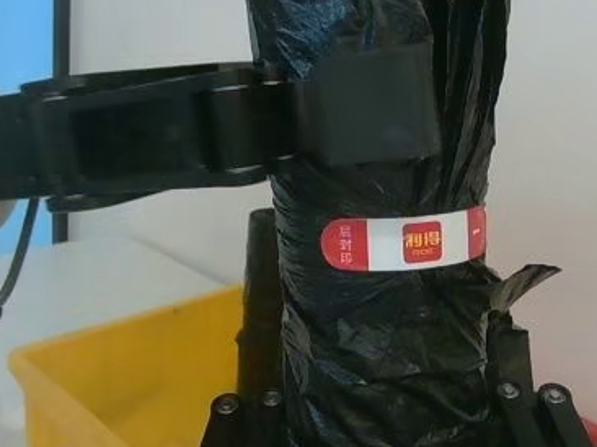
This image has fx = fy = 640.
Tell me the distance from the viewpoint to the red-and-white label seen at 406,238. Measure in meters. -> approximately 0.124 m
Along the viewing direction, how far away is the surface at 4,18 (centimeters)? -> approximately 110.3 cm
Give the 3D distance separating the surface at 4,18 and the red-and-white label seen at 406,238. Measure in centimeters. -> approximately 115.7 cm
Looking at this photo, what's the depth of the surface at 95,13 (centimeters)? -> approximately 89.2 cm
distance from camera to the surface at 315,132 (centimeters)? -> approximately 12.3 cm
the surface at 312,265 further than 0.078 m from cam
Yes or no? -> yes
